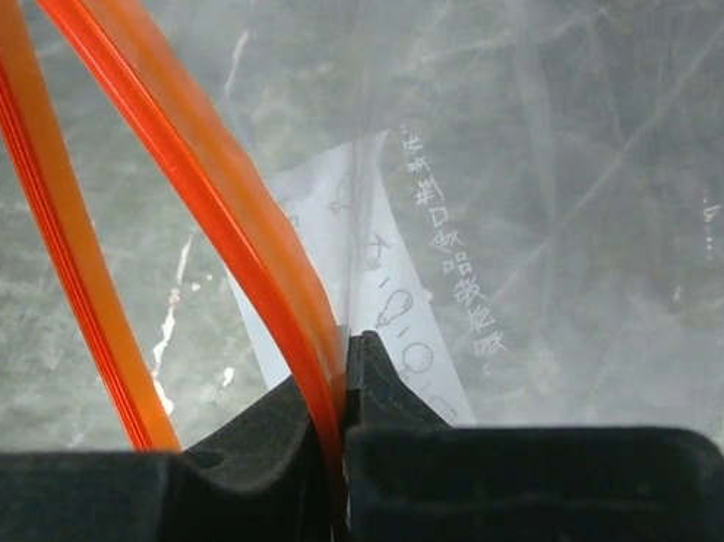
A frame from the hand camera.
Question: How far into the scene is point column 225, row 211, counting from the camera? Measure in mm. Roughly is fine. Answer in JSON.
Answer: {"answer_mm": 92}

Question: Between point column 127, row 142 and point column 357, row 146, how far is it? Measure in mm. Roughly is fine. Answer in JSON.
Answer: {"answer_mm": 111}

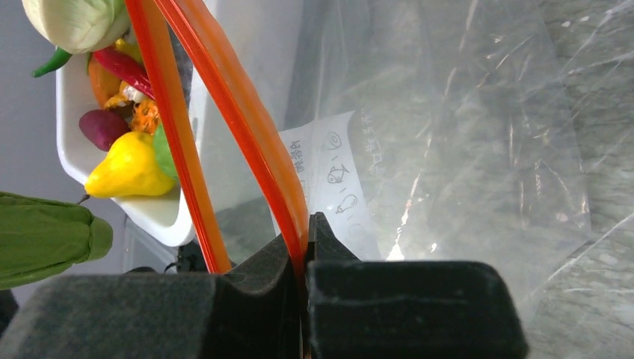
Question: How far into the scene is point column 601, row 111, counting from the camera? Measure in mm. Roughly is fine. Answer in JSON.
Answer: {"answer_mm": 231}

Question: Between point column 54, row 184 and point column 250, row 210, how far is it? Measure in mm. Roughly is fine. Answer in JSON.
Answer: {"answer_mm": 363}

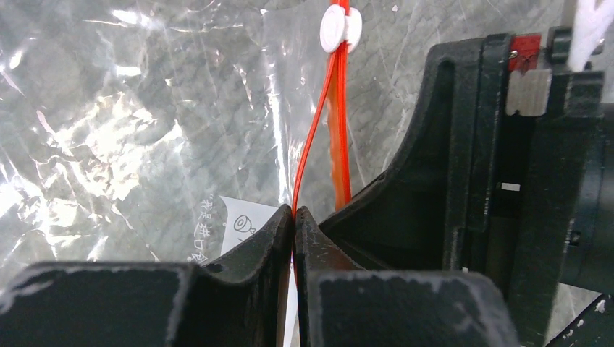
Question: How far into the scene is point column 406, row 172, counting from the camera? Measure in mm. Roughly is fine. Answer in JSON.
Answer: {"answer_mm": 102}

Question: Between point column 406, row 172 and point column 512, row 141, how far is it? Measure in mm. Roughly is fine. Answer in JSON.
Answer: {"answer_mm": 31}

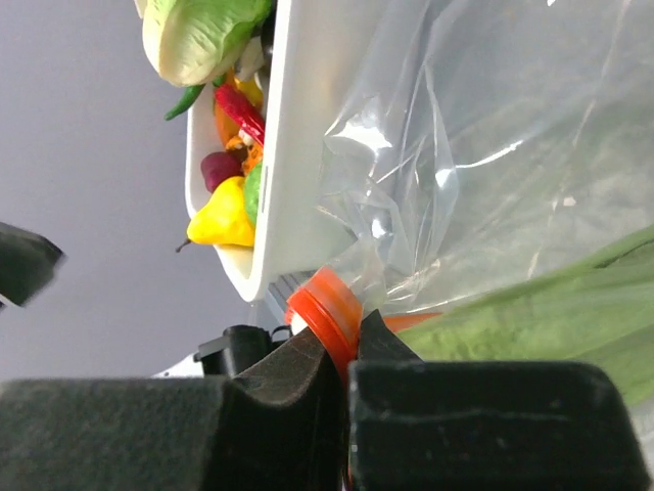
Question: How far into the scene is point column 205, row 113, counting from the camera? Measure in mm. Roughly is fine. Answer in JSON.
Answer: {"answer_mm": 584}

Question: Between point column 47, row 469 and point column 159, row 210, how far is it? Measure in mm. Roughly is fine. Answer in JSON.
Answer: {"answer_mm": 729}

